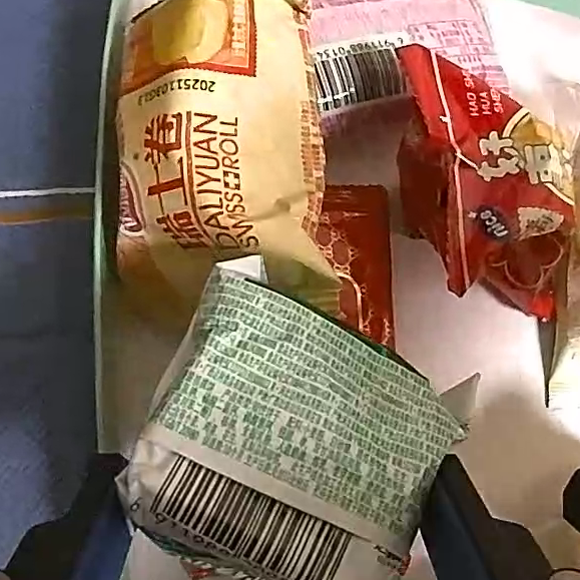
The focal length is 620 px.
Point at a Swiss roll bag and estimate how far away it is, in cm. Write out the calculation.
Location: (215, 133)
Edges: (117, 147), (321, 127)
Size in pixels = sqrt((321 - 117)^2 + (147 - 127)^2) = 205 px
Physical size ≈ 4.8 cm
Depth = focal length * physical size / size in pixels = 620 * 4.8 / 205 = 14.5 cm
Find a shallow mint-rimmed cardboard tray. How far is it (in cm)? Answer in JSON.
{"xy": [510, 374], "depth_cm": 19.1}
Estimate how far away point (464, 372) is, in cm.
18.8
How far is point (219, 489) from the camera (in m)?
0.096
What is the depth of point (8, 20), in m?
0.182
